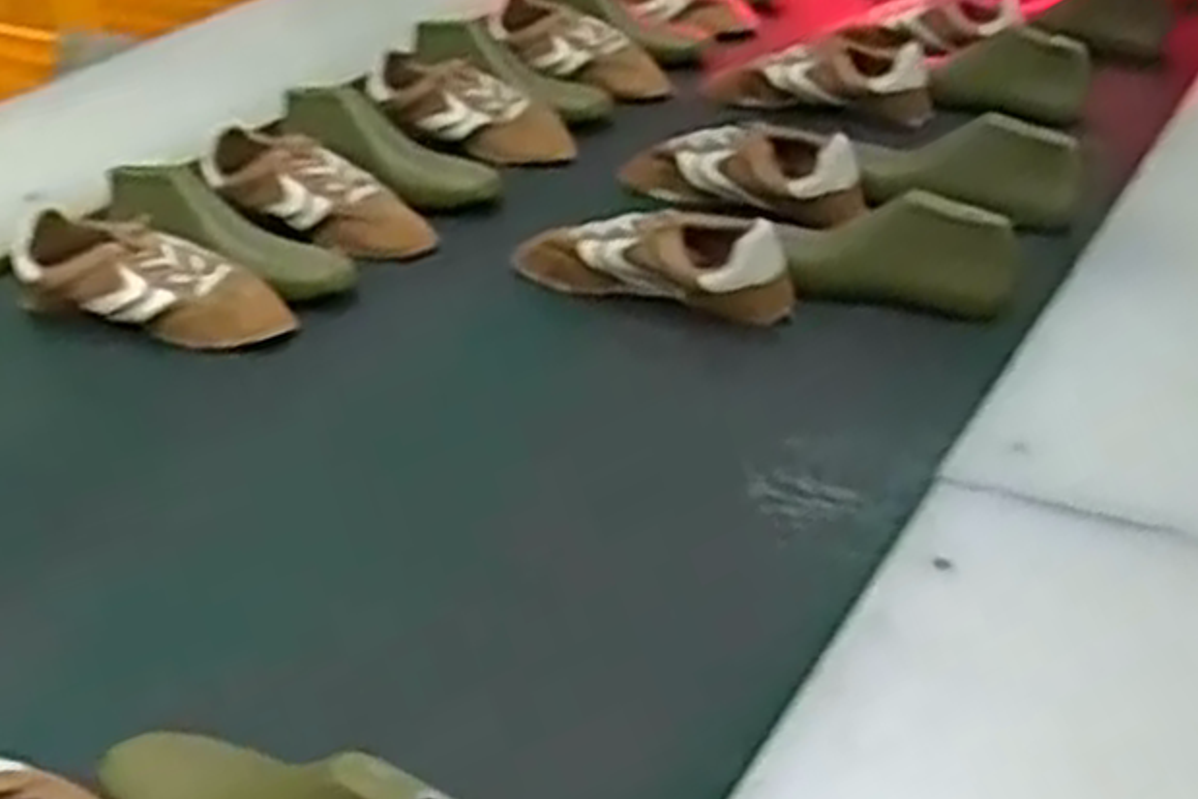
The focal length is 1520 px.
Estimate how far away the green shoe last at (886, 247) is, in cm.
124.7
